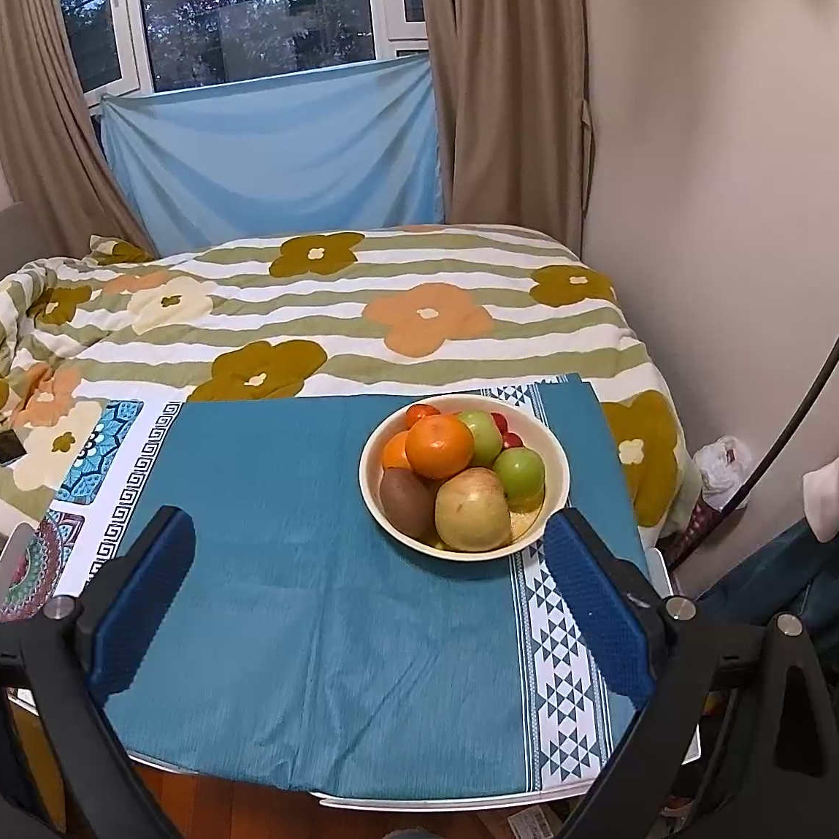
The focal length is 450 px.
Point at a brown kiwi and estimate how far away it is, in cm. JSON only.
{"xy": [405, 498], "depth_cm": 36.1}
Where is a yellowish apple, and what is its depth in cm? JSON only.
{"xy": [472, 509], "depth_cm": 32.9}
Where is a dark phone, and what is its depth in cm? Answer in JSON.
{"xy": [9, 449], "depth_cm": 78.3}
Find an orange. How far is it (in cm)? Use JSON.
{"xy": [439, 447], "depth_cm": 36.1}
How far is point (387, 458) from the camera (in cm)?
41.5
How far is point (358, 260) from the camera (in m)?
1.22
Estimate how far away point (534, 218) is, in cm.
148.1
